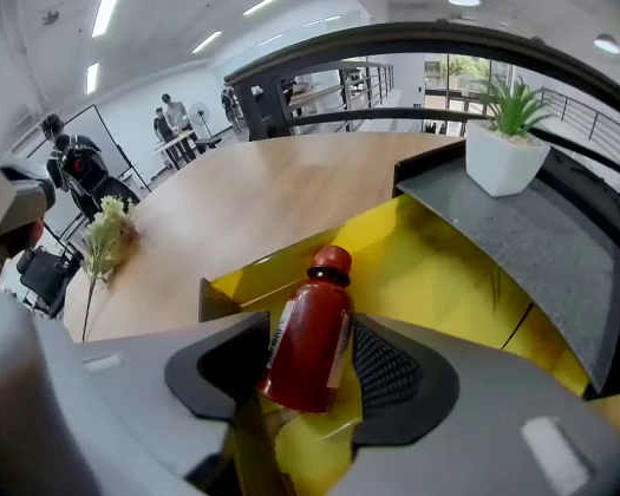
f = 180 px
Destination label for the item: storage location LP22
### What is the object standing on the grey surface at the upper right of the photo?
It is a green plant in a white pot.

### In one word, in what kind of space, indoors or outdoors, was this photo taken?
Indoors

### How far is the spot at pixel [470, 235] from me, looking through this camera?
approx. 9.3 cm

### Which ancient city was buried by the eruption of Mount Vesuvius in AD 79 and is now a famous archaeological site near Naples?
The city was Pompeii.

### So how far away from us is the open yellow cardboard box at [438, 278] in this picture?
approx. 13.4 cm

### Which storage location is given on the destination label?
The storage location given is LP22.

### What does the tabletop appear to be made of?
The tabletop appears to be made of wood or a wood-effect material.

